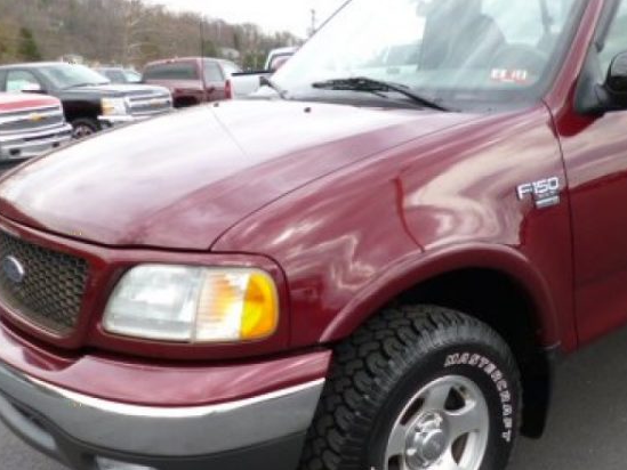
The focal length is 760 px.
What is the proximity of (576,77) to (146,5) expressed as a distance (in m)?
51.8

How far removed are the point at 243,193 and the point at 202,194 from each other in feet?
0.39

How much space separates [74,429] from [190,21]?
95.6ft

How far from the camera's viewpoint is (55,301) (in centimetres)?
226

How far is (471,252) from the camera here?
222 cm

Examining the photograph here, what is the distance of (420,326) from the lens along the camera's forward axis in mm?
2207

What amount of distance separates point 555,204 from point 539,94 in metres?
0.41

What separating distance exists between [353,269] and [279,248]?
0.70 feet

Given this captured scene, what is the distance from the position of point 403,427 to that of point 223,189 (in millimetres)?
886

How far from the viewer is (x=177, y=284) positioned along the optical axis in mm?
2000

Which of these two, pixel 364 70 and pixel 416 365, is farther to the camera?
pixel 364 70

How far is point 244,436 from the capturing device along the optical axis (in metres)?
1.95

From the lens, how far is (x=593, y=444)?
3021mm

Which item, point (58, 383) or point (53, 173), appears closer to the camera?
point (58, 383)

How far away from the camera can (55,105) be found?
1184 cm

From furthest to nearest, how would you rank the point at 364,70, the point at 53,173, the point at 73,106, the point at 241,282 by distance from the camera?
the point at 73,106 > the point at 364,70 > the point at 53,173 > the point at 241,282

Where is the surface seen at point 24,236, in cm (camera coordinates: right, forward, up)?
(-86, 240, -1)

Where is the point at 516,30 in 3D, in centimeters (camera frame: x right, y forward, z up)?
(78, 289, 79)

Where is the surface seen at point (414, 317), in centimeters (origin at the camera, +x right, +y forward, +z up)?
(30, 223, -24)

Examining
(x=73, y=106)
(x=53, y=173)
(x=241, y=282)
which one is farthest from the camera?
(x=73, y=106)

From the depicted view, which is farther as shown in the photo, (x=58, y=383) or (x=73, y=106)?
(x=73, y=106)

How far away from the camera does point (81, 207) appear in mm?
2283

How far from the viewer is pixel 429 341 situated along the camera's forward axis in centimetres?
219
